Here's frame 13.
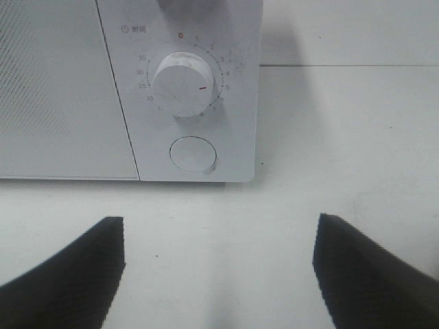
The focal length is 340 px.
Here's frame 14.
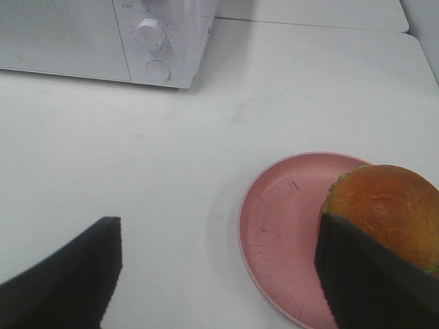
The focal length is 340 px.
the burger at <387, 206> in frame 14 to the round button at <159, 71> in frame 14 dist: 35 centimetres
